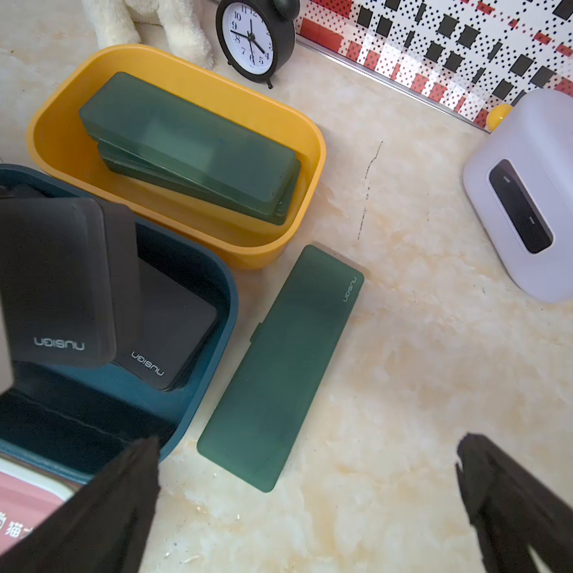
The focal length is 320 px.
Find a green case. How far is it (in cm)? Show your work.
Location: (281, 366)
Edges: (248, 347), (319, 384)
Size in pixels = √((319 - 248)² + (384 - 347)²) = 80 px
Real size ≈ 7.0 cm
Depth = focal length × real size / size in pixels = 320 × 7.0 / 80 = 28.0 cm
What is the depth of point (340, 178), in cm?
39.6
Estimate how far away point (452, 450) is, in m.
0.30
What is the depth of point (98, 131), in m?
0.30
